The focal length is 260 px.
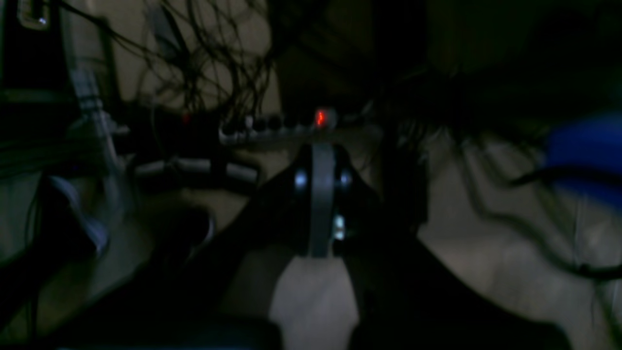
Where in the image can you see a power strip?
(276, 128)

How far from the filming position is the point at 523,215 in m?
0.354
